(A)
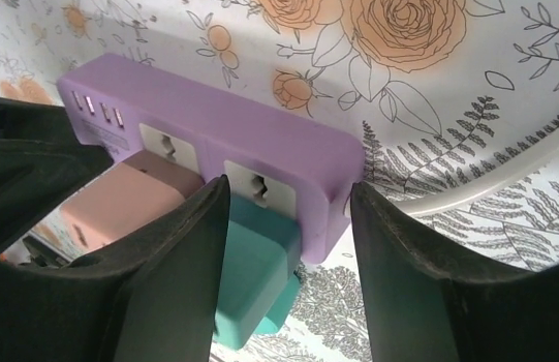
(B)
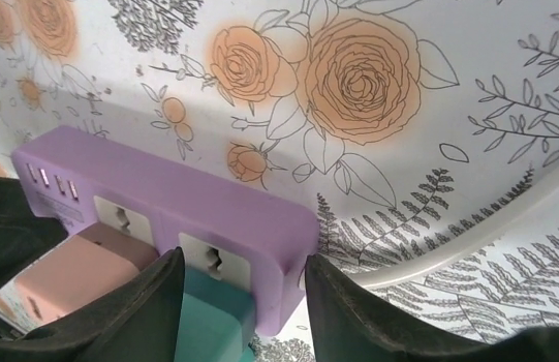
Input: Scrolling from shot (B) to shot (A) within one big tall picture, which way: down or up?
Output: Down.
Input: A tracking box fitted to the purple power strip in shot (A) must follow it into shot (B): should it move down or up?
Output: Down.
